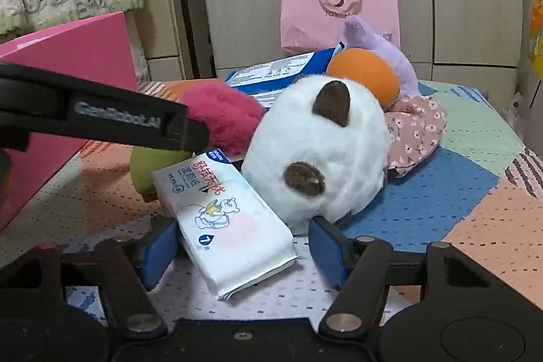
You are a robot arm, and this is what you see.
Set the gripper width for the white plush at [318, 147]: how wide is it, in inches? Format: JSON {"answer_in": 2.9}
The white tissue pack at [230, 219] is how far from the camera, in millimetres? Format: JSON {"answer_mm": 152}
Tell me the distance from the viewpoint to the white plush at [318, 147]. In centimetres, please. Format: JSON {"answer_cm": 14.4}
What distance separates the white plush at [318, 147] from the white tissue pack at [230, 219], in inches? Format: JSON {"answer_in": 2.0}
